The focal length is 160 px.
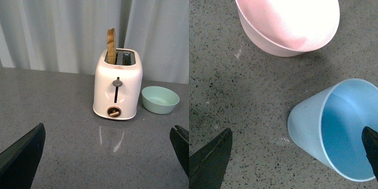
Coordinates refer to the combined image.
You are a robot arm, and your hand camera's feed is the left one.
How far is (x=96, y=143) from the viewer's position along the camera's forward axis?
392 mm

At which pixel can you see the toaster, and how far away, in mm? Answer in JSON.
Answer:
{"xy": [118, 90], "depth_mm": 400}

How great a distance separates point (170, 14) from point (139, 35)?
0.127 meters

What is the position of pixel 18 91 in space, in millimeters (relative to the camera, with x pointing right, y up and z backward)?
(-298, 11, -610)

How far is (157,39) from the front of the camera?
0.627 metres

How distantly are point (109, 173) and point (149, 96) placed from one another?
347 mm

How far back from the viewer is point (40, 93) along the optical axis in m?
0.598

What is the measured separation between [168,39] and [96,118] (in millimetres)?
429

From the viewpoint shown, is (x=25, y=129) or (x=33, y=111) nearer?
(x=25, y=129)

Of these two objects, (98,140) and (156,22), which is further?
(156,22)

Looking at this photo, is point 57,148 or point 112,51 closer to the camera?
point 57,148

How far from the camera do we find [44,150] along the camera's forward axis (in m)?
0.369

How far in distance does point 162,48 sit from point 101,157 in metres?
0.508

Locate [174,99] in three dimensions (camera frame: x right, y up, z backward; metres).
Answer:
(0.268, -0.018, -0.530)

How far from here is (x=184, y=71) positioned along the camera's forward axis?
68.5 centimetres

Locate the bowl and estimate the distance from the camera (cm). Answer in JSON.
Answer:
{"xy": [160, 99], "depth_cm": 57.8}

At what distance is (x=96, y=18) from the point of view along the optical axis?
60.6 centimetres

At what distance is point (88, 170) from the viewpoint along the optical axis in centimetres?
33.0

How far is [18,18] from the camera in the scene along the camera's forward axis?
665 millimetres
